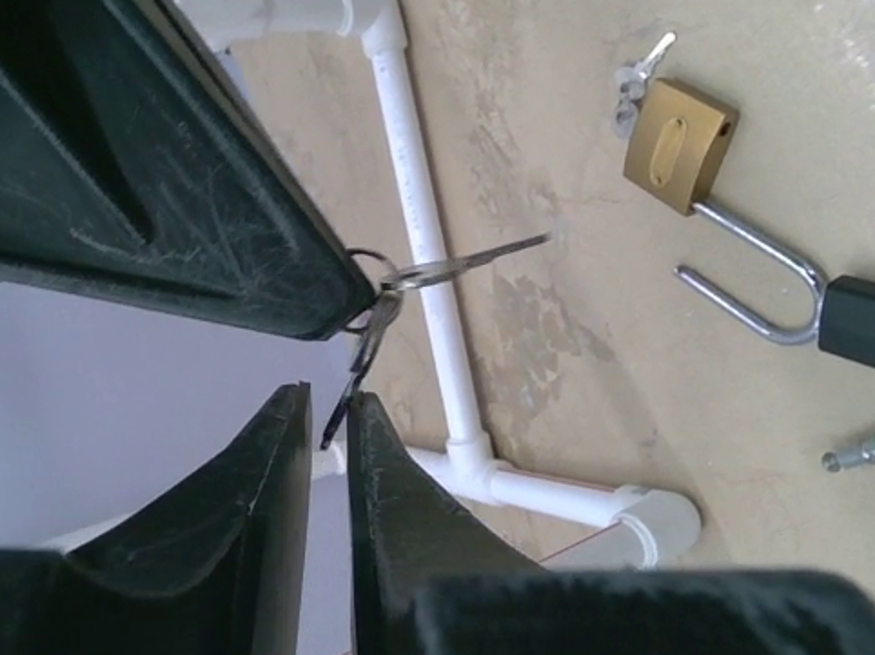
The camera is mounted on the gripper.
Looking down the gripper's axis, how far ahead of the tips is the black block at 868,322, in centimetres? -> 11.8cm more.
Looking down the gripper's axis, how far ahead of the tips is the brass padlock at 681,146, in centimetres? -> 22.4cm more.
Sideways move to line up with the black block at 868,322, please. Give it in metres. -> Approximately 0.214m to the right.
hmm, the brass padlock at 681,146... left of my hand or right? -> Right, judging by the image.
